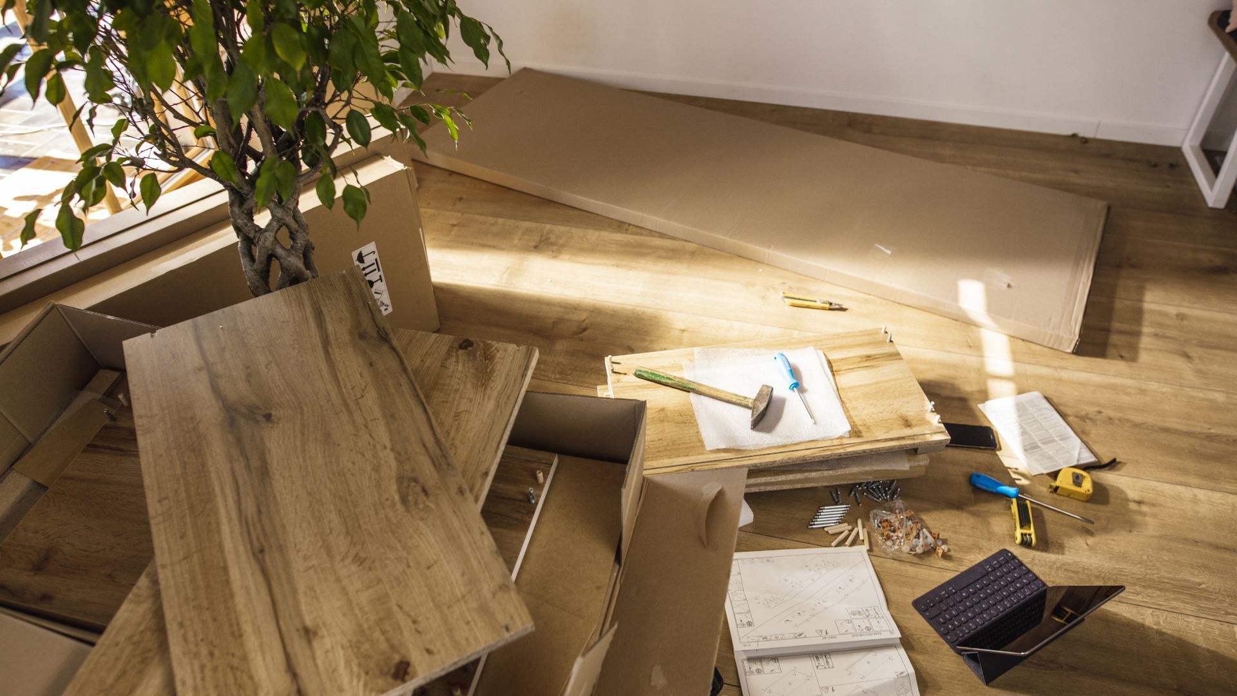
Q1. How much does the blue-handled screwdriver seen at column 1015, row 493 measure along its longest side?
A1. About 0.25 m.

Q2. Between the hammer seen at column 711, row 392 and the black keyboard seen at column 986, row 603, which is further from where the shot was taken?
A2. The hammer.

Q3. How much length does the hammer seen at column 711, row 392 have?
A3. About 0.27 m.

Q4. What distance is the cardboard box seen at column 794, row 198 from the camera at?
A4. About 2.61 m.

